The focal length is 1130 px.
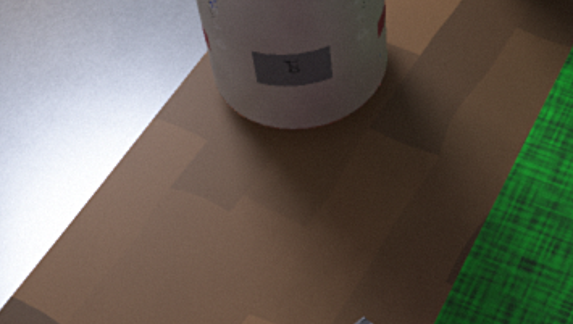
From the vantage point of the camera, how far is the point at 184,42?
154.8cm

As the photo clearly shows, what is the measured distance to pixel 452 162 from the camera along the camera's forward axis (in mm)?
446

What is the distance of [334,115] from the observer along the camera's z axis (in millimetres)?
455

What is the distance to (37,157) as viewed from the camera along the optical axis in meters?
1.454

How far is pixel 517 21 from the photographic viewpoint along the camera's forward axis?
486 millimetres

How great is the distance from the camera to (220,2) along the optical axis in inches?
16.16
